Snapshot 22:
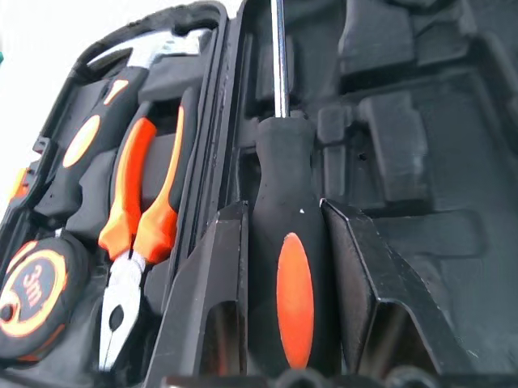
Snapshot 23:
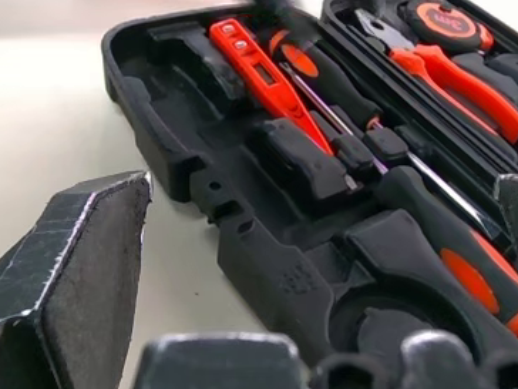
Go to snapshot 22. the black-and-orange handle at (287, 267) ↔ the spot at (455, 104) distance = 12 cm.
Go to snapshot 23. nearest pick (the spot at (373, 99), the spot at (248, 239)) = The spot at (248, 239).
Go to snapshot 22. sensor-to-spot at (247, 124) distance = 16 cm.
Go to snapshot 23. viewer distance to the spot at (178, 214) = 25 cm.
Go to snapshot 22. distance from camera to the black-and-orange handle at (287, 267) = 8 cm.
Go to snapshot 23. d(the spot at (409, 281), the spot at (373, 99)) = 12 cm.
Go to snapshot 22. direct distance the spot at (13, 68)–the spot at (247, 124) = 37 cm.
